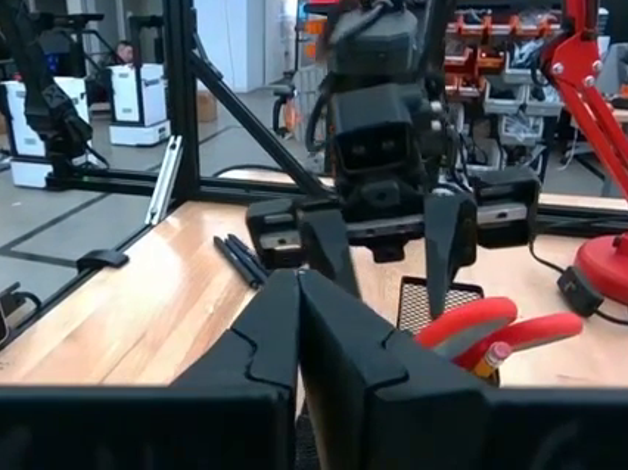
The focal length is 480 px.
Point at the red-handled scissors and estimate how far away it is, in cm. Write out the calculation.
Position in the image: (469, 323)
Endpoints: (457, 308), (478, 342)
Span in pixels = √((478 - 457)² + (342 - 308)²) = 40 px
Actual span ≈ 1.9 cm
Distance = focal length × actual span / span in pixels = 480 × 1.9 / 40 = 22.8 cm
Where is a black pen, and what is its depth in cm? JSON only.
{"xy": [223, 248], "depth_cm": 60.3}
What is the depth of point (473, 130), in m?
2.21
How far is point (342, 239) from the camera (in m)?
0.29
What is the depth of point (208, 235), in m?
0.66
